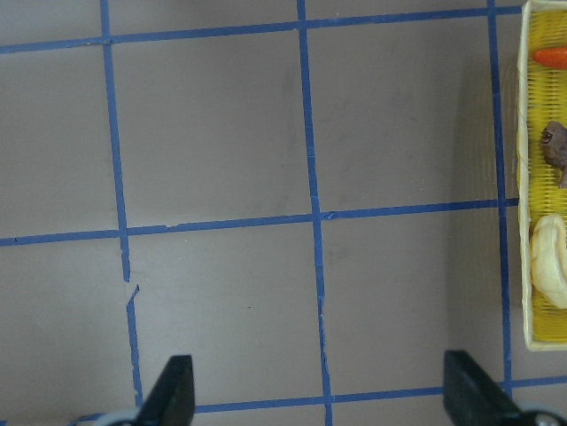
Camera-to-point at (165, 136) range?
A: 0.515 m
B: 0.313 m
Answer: A
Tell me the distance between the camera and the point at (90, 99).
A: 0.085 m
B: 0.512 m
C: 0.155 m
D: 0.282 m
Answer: B
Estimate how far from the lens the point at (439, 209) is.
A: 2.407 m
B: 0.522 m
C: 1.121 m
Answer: B
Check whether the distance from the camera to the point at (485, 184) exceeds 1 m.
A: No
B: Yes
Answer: A
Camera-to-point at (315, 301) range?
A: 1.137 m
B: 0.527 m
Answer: B
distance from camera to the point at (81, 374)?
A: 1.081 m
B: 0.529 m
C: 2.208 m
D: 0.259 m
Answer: B
